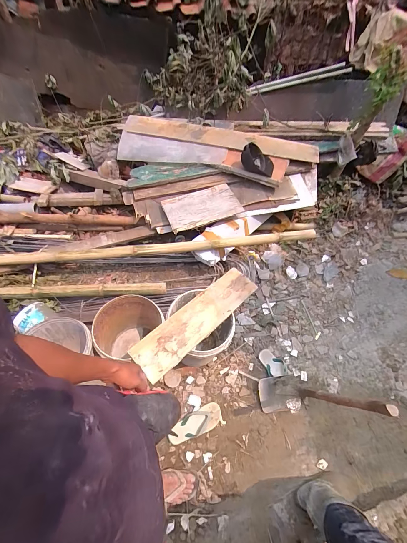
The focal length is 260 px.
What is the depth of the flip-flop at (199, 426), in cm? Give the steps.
Opposite edges: (168, 438), (220, 411)
Actual span ≈ 28.5 cm
Span in pixels = √((220 − 168)² + (438 − 411)²) = 59 px
Distance = focal length × actual span ÷ span in pixels = 260 × 28.5 ÷ 59 = 125.6 cm
